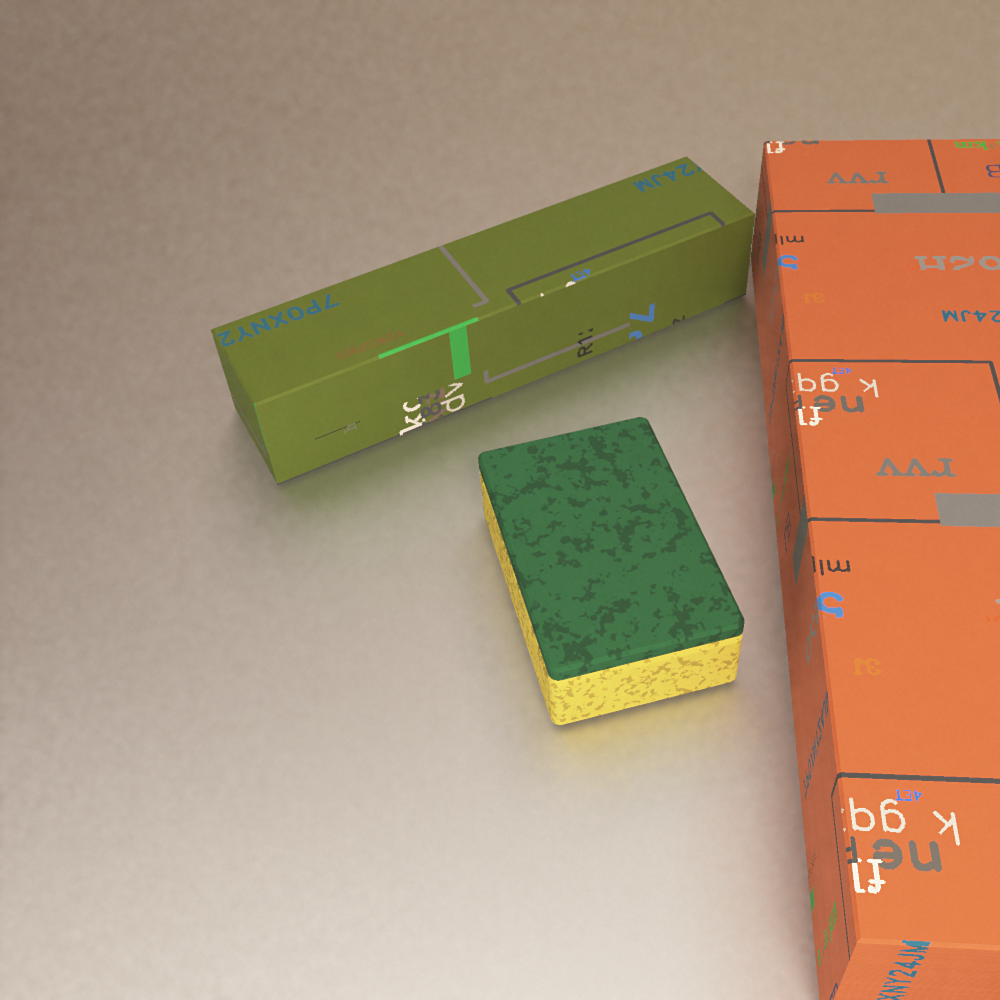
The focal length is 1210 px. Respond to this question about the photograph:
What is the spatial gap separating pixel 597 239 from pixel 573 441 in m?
0.095

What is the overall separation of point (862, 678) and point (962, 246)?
0.591ft

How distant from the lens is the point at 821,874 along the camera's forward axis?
11.73 inches

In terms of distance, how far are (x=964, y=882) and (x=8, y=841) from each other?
0.823 feet

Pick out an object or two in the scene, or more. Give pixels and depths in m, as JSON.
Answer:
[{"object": "box", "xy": [482, 315], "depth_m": 0.418}]

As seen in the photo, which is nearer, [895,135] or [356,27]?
[895,135]

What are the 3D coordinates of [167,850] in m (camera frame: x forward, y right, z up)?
(0.335, -0.092, -0.097)

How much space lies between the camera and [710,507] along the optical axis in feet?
1.332

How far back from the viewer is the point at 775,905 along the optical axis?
31.4 centimetres

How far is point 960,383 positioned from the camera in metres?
0.361

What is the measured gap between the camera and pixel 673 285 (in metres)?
0.453

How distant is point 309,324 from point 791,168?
183mm

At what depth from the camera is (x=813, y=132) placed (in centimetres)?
55.1

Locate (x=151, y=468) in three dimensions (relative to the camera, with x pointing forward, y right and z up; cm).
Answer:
(43.4, -12.5, 1.1)

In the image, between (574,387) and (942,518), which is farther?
(574,387)

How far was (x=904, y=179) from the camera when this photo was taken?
1.413ft

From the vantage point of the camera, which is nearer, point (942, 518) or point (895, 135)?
point (942, 518)

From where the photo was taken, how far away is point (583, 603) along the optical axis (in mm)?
345
